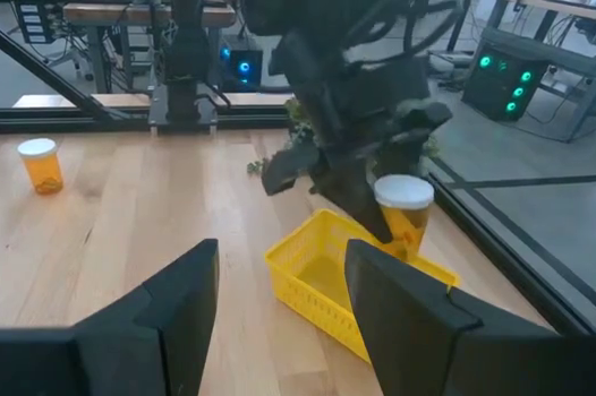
Check this for me: is the white cap at pixel (x=403, y=191) narrower than 2cm?
No
To be placed on the white cap at pixel (x=403, y=191), does the basket at pixel (x=306, y=259) have to go down or up in the frame?
up
Should the white cap at pixel (x=403, y=191) go left or right if it is to be horizontally centred in this photo?
left
which direction does the basket at pixel (x=306, y=259) need to be dragged to reach the white cap at pixel (x=403, y=191), right or left?
right
